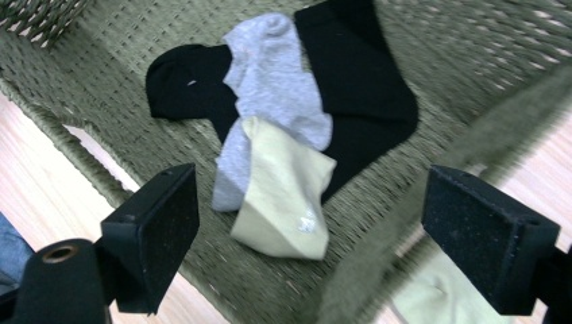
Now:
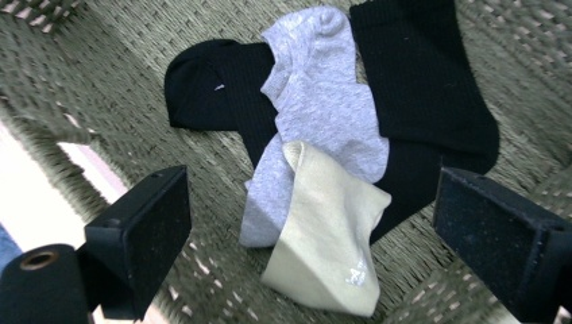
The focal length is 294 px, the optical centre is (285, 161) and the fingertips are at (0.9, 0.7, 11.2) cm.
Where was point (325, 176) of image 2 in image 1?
[276, 142]
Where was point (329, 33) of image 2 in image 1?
[277, 33]
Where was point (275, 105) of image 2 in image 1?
[236, 93]
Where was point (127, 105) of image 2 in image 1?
[114, 104]
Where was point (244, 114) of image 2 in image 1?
[212, 103]
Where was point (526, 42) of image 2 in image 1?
[430, 32]
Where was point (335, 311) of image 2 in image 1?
[293, 257]
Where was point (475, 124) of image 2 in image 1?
[399, 99]
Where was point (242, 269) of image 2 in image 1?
[214, 228]
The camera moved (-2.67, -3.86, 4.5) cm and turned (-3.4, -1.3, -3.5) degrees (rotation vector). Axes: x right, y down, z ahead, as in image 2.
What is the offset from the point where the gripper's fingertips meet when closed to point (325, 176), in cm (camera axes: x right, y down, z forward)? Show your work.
In image 1: (276, 142)
Lens distortion: small
With the camera's turn undone = (276, 142) rotated by (3.4, 1.3, 3.5) degrees = (284, 124)
Parallax in y = 124 - 176 = -52 px
Pixels from centre = 124 - 161 = -37 px
Depth = (focal length × move down - pixels from centre × move ahead) / parallax = (294 × (-3.86) - (-37) × 4.5) / (-52) = (-1134.84 - (-166.5)) / (-52) = -968.34 / (-52) = 18.6 cm
Right of the camera = (x - centre x) × depth / focal length = (325 - 285) × 18.6 / 294 = 2.5 cm
Down from the camera = (y - centre y) × depth / focal length = (176 - 161) × 18.6 / 294 = 0.9 cm
From the fingertips = (right, down, depth) - fingertips = (2.5, 0.9, 18.6) - (0.9, 0.7, 11.2) = (1.6, 0.2, 7.4) cm
Between the fingers? no
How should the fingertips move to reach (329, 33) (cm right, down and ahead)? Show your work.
In image 1: (277, 33)
Lens distortion: small
With the camera's turn undone = (277, 33) rotated by (3.4, 1.3, 3.5) degrees = (292, 12)
Parallax in x = 292 - 329 = -37 px
Pixels from centre = 292 - 285 = 7 px
Depth = (focal length × move right - pixels from centre × move ahead) / parallax = (294 × (-2.67) - 7 × 4.5) / (-37) = (-784.98 - 31.5) / (-37) = -816.48 / (-37) = 22.1 cm
Right of the camera = (x - centre x) × depth / focal length = (329 - 285) × 22.1 / 294 = 3.3 cm
Down from the camera = (y - centre y) × depth / focal length = (33 - 161) × 22.1 / 294 = -9.6 cm
From the fingertips = (right, down, depth) - fingertips = (3.3, -9.6, 22.1) - (0.9, 0.7, 11.2) = (2.4, -10.3, 10.9) cm
Between the fingers? no
